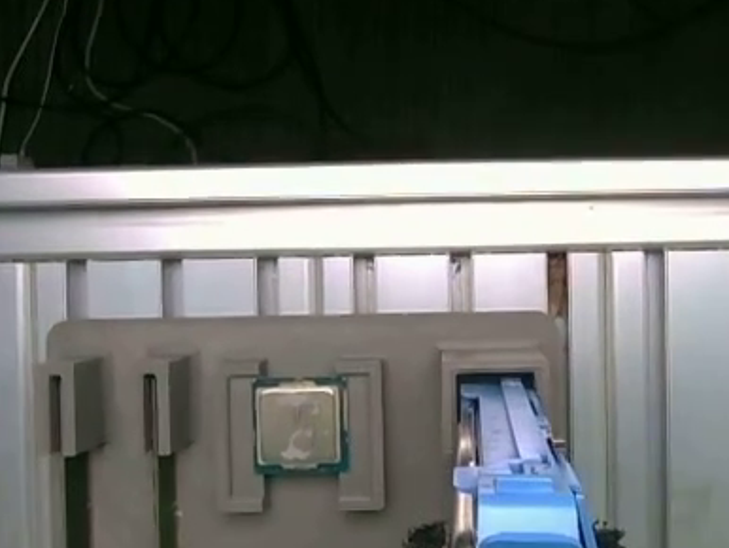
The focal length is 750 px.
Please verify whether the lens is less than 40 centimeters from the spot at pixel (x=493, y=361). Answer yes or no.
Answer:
yes
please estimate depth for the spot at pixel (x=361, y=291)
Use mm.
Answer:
It's 310 millimeters away.
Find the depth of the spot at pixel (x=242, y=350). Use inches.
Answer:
About 12.0 inches from the camera.
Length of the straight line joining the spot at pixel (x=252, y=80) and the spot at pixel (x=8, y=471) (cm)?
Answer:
~94.0 centimeters
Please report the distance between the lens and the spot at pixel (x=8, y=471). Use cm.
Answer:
32.9 centimeters or so.
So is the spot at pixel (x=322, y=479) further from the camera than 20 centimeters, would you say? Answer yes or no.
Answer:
yes
